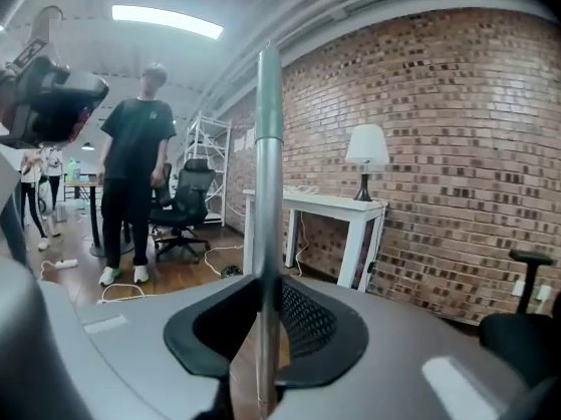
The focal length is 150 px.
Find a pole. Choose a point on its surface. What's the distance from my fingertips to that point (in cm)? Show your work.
Where the fingertips would meet: pixel (258, 271), depth ≈ 10.7 cm
Pole: pixel (269, 117), depth ≈ 10.0 cm
Ahead = object depth − fingertip depth = 10.0 − 10.7 = -0.7 cm
Right of the fingertips ≈ 0.8 cm
Down from the fingertips ≈ -11.3 cm
Distance = √(ahead² + right² + down²) = √((-0.7)² + 0.8² + (-11.3)²) = 11.3 cm
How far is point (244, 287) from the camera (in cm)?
8.9
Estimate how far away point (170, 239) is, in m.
1.483
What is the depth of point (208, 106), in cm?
304.2
